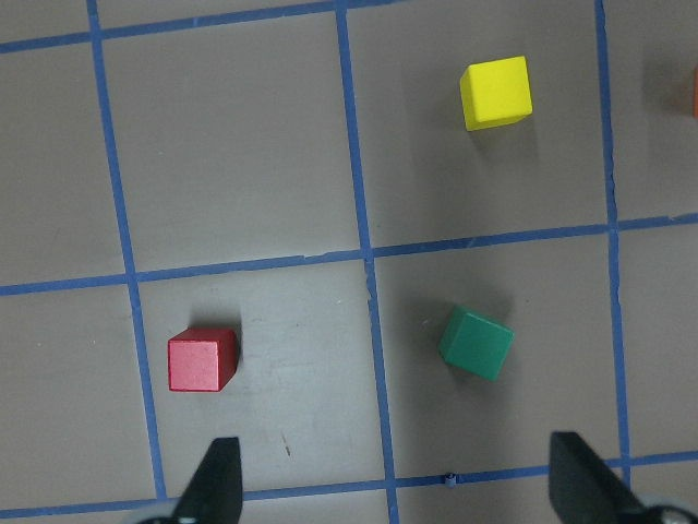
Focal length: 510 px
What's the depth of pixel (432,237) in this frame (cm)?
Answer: Roughly 49.9 centimeters.
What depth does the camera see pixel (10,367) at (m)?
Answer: That's 0.522 meters.
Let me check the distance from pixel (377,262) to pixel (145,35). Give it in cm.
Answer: It comes to 31.6 centimeters.
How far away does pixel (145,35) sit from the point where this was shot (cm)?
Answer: About 49.1 centimeters.
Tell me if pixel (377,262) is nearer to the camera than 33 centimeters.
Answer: no
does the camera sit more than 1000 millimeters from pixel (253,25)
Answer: no
